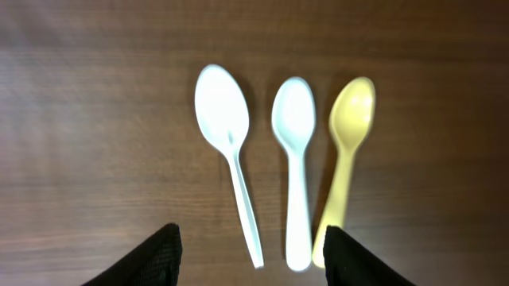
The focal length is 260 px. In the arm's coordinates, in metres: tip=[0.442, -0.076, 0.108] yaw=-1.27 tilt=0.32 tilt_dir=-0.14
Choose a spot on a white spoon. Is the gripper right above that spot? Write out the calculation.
White spoon: pixel (219, 102)
Going straight down, the gripper lands at: (232, 167)
Error right in the picture ≈ -0.010 m
Error up in the picture ≈ 0.051 m
Picture right, in the arm's axes = (cos(yaw), sin(yaw)) = (cos(-1.27), sin(-1.27)) = (0.296, -0.955)
Picture up, in the arm's axes = (-sin(yaw), cos(yaw)) = (0.955, 0.296)
Move = error right · picture right + error up · picture up = -0.010 · (0.296, -0.955) + 0.051 · (0.955, 0.296) = (0.046, 0.025) m
Target = tip + move = (0.442, -0.076) + (0.046, 0.025) = (0.488, -0.051) m
Length of the move = √(0.046² + 0.025²) = 0.052 m
Lined up (within 0.02 m)? 0.052 ≥ 0.02, so no
